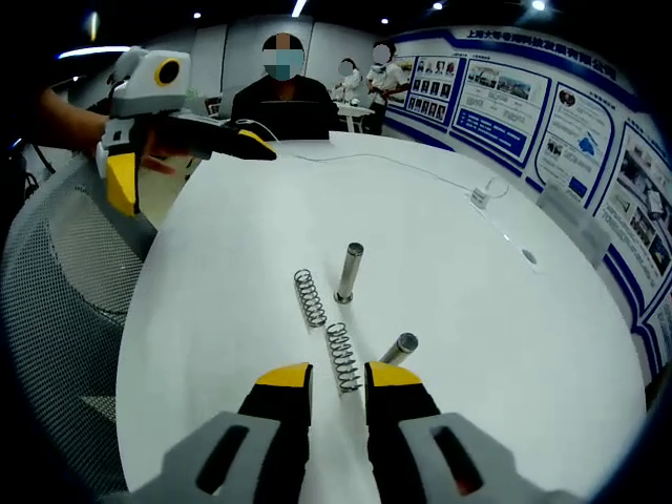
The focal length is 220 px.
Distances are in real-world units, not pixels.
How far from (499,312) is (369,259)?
169mm

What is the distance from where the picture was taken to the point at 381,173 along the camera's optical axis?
1.429 feet

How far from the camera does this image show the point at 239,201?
0.945 feet

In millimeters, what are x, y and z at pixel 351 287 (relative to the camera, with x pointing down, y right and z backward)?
(22, 9, -181)

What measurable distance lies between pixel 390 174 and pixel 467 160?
70.3 cm

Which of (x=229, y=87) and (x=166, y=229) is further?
(x=229, y=87)

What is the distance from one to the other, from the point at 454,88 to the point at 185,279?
324.4 centimetres

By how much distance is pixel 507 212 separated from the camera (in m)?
0.447

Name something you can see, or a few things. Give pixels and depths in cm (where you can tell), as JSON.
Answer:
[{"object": "table", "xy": [420, 242], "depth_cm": 27.6}, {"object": "mesh chair", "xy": [53, 348]}]

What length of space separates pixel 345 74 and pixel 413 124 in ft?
6.460

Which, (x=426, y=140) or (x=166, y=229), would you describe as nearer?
(x=166, y=229)

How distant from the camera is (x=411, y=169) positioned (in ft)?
1.633

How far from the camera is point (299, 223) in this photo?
0.267 meters

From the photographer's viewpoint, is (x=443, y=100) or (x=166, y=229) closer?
(x=166, y=229)

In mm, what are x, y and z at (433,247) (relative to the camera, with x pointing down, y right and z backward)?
(-17, 122, -272)

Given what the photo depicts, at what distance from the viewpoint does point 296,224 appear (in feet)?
0.869

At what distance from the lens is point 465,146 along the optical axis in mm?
2085

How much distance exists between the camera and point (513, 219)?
0.424 metres
